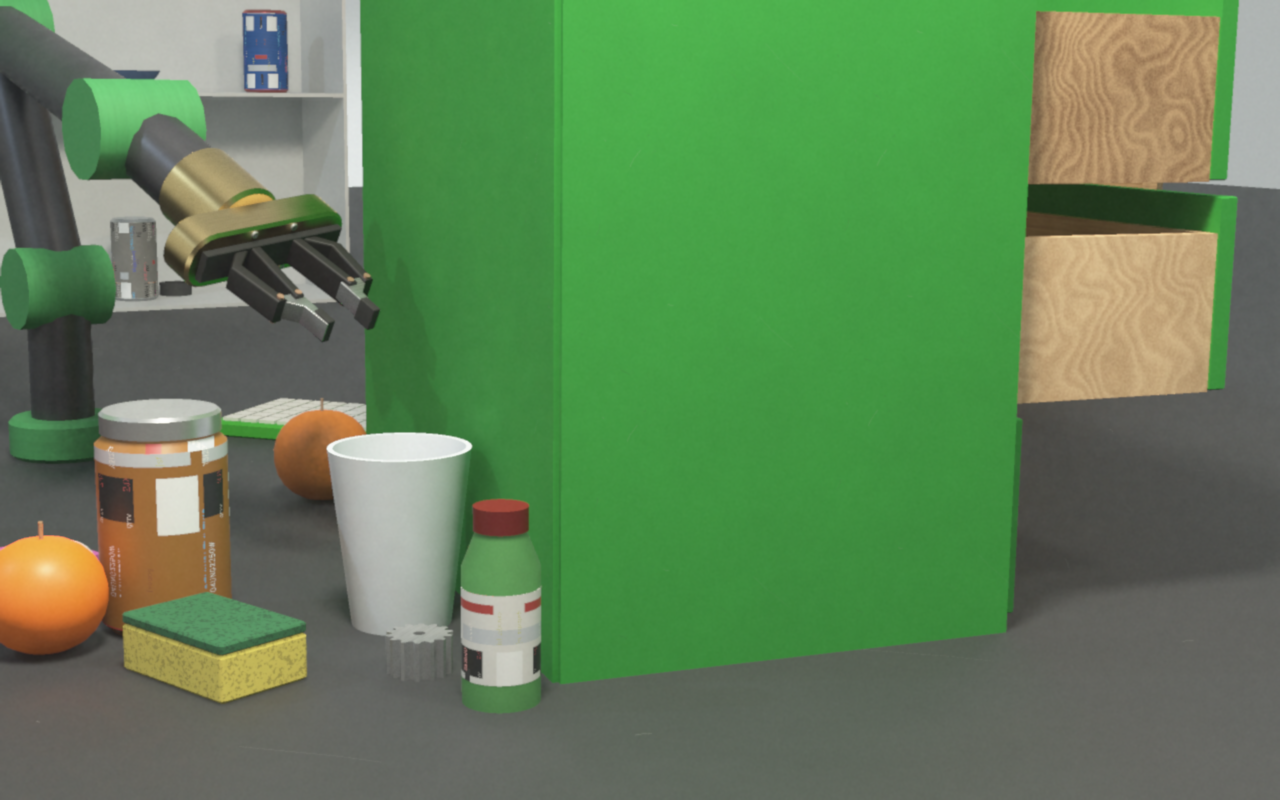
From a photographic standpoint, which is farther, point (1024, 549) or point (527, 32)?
point (1024, 549)

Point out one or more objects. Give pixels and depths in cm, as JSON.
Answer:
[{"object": "bottle", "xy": [501, 611], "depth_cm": 94.0}, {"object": "cup", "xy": [400, 525], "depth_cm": 106.1}]

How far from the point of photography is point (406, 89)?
1.231 metres

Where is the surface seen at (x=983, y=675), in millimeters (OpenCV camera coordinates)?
(196, 157, 1021)

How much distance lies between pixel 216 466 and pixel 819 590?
366mm

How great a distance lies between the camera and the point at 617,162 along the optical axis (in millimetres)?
959

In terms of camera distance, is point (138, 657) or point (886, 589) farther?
point (886, 589)

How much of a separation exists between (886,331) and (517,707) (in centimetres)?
30.3

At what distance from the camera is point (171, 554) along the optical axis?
1.055 m

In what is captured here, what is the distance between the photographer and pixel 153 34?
2.760 meters

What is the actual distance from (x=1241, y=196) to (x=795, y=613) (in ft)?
17.132

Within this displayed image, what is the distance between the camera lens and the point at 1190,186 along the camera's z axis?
6.450 metres

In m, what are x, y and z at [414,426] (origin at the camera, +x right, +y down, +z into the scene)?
(-0.159, 0.019, 1.260)

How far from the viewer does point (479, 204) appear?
42.61 inches

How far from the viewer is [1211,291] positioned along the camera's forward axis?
113.3 cm

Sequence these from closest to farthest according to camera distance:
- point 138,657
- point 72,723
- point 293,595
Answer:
point 72,723 < point 138,657 < point 293,595

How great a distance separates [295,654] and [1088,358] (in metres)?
0.510

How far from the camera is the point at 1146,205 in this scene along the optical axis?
1192 millimetres
